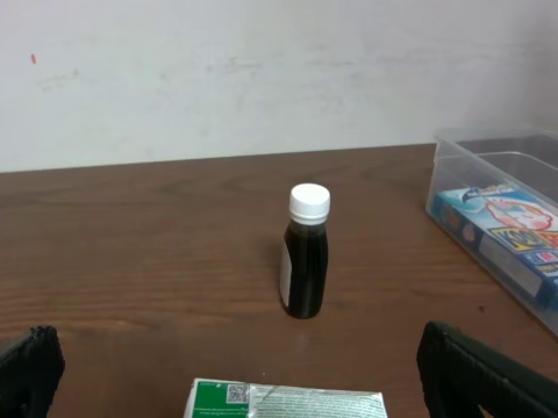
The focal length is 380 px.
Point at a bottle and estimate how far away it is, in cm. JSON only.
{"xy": [306, 245], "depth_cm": 28.8}
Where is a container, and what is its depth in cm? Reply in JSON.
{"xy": [521, 215], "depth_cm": 32.2}
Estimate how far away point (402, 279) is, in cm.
35.9
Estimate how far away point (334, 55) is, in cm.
55.4
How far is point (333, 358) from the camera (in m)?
0.29
